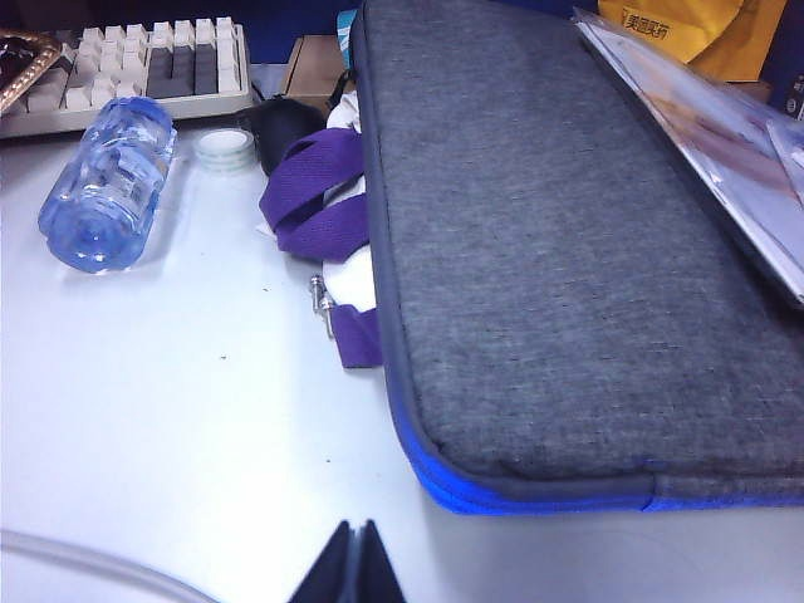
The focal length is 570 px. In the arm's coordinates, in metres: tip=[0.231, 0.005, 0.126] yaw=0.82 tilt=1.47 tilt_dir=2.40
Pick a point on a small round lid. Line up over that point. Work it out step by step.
Small round lid: pixel (228, 148)
Going straight down, the gripper lands: below the picture
Gap right in the picture ≈ -0.141 m
Gap up in the picture ≈ 0.365 m
Picture right, in the arm's axes = (cos(yaw), sin(yaw)) = (cos(0.82), sin(0.82)) = (0.682, 0.731)
Picture up, in the arm's axes = (-sin(yaw), cos(yaw)) = (-0.731, 0.682)
Move = gap right × picture right + gap up × picture up = -0.141 × (0.682, 0.731) + 0.365 × (-0.731, 0.682) = (-0.363, 0.146) m
Target = tip + move = (0.231, 0.005) + (-0.363, 0.146) = (-0.132, 0.151) m
Length of the move = √((-0.363)² + 0.146²) = 0.391 m
Lined up before moving (within 0.02 m)? 0.391 ≥ 0.02, so no
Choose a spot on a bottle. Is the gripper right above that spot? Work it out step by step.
Bottle: pixel (111, 184)
Going straight down, the gripper lands: below the picture
Gap right in the picture ≈ -0.169 m
Gap up in the picture ≈ 0.244 m
Picture right, in the arm's axes = (cos(yaw), sin(yaw)) = (cos(0.82), sin(0.82)) = (0.682, 0.731)
Picture up, in the arm's axes = (-sin(yaw), cos(yaw)) = (-0.731, 0.682)
Move = gap right × picture right + gap up × picture up = -0.169 × (0.682, 0.731) + 0.244 × (-0.731, 0.682) = (-0.294, 0.043) m
Target = tip + move = (0.231, 0.005) + (-0.294, 0.043) = (-0.063, 0.048) m
Length of the move = √((-0.294)² + 0.043²) = 0.297 m
Lined up (within 0.02 m)? 0.297 ≥ 0.02, so no
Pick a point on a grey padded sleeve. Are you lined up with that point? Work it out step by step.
Grey padded sleeve: pixel (565, 240)
Going straight down, the gripper lands: below the picture
Gap right in the picture ≈ 0.074 m
Gap up in the picture ≈ 0.165 m
Picture right, in the arm's axes = (cos(yaw), sin(yaw)) = (cos(0.82), sin(0.82)) = (0.682, 0.731)
Picture up, in the arm's axes = (-sin(yaw), cos(yaw)) = (-0.731, 0.682)
Move = gap right × picture right + gap up × picture up = 0.074 × (0.682, 0.731) + 0.165 × (-0.731, 0.682) = (-0.070, 0.167) m
Target = tip + move = (0.231, 0.005) + (-0.070, 0.167) = (0.161, 0.172) m
Length of the move = √((-0.070)² + 0.167²) = 0.181 m
Lined up (within 0.02 m)? 0.181 ≥ 0.02, so no
